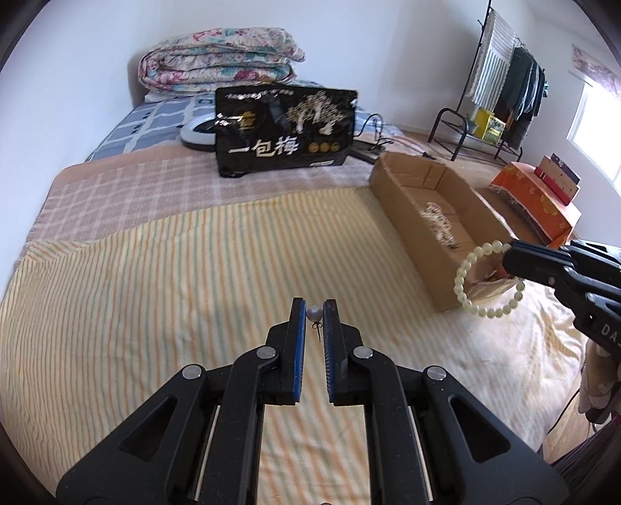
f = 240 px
What's the z-distance of the folded quilt seen at (x=217, y=62) from the camera? Round it. Answer in a sentence.
I'd say 73 cm.
What's the z-distance of the small pearl earring seen at (x=314, y=314) from the camera? Round it. Answer in a sentence.
I'd say 12 cm.
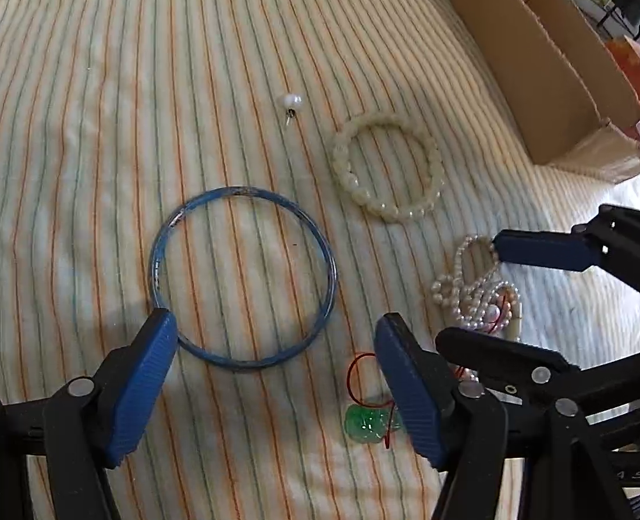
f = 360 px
What's the z-distance of the striped bed seen at (x=38, y=149) from the camera? Round it. Answer in a sentence.
I'd say 11 cm.
What's the z-distance of pixel (x=38, y=81) from the camera? Round it. Answer in a sentence.
I'd say 12 cm.
